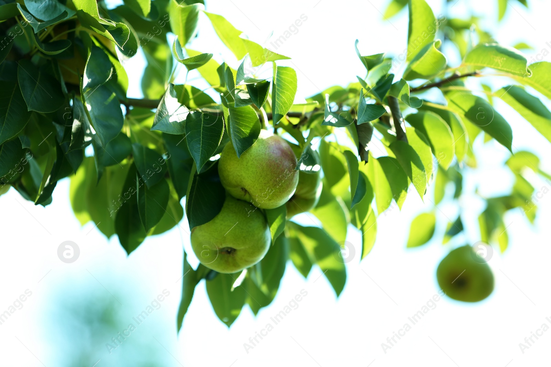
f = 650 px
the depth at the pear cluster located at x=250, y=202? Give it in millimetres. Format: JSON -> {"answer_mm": 565}
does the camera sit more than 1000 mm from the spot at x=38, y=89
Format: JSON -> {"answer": false}
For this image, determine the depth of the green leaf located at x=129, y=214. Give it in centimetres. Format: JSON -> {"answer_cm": 59.3}
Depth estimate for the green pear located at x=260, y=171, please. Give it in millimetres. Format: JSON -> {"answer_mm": 525}
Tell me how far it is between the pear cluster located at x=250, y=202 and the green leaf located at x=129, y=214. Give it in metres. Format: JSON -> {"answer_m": 0.115}
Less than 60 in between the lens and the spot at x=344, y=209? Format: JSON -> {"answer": true}
